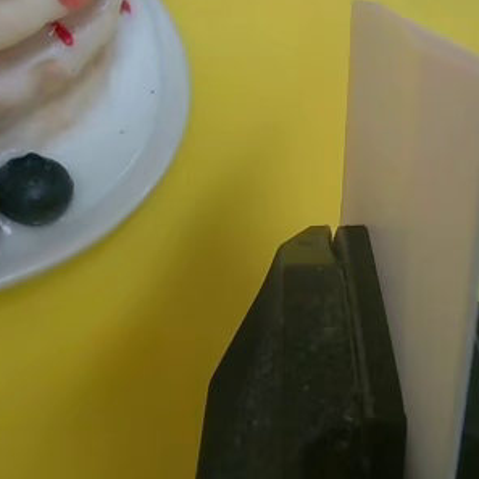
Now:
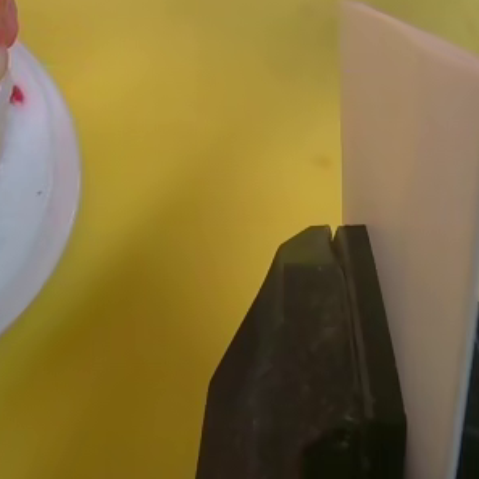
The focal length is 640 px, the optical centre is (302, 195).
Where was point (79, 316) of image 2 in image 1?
[196, 216]
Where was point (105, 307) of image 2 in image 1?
[220, 207]
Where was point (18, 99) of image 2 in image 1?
[126, 9]
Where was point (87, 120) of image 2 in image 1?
[189, 37]
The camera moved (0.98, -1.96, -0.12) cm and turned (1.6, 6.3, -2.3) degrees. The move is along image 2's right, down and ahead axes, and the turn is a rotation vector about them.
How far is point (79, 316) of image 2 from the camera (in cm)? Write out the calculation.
Match in image 1: (196, 216)
Lens distortion: small
Without the rotation = (196, 216) rotated by (-1.6, -6.3, 2.3) degrees = (121, 229)
Shift in y = 229 - 316 = -87 px
Pixels from centre = 229 - 195 = 34 px
Depth = (focal length * move down - pixels from centre * move ahead) / shift = (640 * (-1.96) - 34 * (-0.12)) / (-87) = (-1254.4 - (-4.08)) / (-87) = -1250.32 / (-87) = 14.4 cm
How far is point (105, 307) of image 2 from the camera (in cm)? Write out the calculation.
Match in image 1: (220, 207)
Lens distortion: small
Without the rotation = (220, 207) rotated by (-1.6, -6.3, 2.3) degrees = (146, 221)
Shift in y = 221 - 307 = -86 px
Pixels from centre = 221 - 195 = 26 px
Depth = (focal length * move down - pixels from centre * move ahead) / shift = (640 * (-1.96) - 26 * (-0.12)) / (-86) = (-1254.4 - (-3.12)) / (-86) = -1251.28 / (-86) = 14.5 cm
